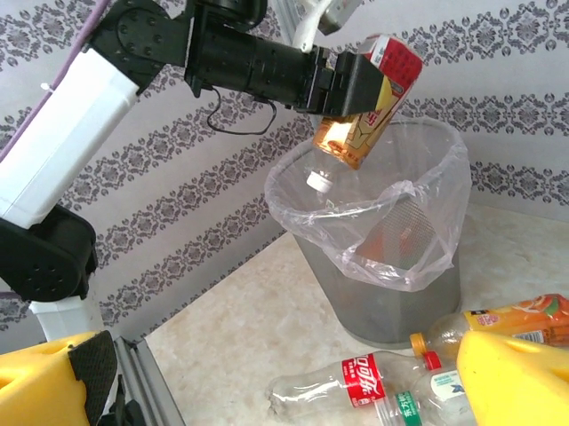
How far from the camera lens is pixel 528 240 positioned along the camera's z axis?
61.7 cm

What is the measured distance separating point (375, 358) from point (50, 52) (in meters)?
0.710

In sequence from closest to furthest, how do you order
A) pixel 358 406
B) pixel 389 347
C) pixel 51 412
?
pixel 51 412
pixel 358 406
pixel 389 347

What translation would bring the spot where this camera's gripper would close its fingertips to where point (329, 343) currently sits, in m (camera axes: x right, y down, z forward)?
(0.075, 0.180, 0.497)

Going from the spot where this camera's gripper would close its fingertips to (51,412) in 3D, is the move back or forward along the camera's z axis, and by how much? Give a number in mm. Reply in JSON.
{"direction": "back", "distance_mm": 23}

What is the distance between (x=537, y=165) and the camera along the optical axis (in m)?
0.607

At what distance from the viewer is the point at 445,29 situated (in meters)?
0.602

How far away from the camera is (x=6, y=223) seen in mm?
323

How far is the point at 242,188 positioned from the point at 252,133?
5.61 inches

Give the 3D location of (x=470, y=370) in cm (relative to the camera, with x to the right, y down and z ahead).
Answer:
(4.8, 3.9, 8.9)

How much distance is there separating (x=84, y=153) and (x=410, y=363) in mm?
479

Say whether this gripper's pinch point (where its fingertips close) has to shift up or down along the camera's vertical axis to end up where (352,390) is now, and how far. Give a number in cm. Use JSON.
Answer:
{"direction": "down", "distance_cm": 19.1}

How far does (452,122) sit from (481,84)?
0.093m

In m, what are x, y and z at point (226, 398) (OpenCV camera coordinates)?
(-0.096, 0.300, 0.572)

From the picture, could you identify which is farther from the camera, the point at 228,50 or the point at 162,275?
the point at 162,275

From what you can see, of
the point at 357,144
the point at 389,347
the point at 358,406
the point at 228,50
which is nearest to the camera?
the point at 228,50

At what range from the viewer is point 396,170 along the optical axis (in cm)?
59.0

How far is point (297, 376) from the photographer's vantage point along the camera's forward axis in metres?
0.530

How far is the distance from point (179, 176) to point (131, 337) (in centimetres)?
40.5

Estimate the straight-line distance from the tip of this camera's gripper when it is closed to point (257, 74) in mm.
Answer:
300

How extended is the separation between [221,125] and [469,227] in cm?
59.2

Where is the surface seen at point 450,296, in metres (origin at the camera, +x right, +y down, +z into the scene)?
(0.239, 0.116, 0.503)

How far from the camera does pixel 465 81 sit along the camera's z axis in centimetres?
62.5

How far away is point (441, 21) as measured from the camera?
600 millimetres

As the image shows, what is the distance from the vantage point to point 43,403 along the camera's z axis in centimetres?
6.8

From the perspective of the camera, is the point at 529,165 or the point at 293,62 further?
the point at 529,165
